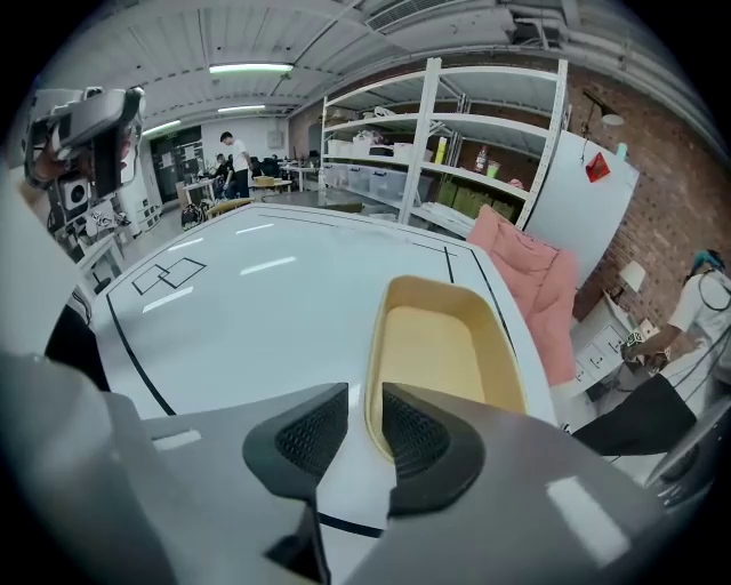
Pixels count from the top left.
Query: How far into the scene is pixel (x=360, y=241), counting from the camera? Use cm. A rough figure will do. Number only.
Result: 36
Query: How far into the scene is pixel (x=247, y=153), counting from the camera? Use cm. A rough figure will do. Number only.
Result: 233
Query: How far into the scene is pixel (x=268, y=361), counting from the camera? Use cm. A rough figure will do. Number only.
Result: 15
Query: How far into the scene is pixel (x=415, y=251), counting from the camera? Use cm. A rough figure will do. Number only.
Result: 35
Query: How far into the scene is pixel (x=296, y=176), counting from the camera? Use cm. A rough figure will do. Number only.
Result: 396
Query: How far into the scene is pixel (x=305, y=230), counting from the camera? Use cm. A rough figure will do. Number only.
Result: 38
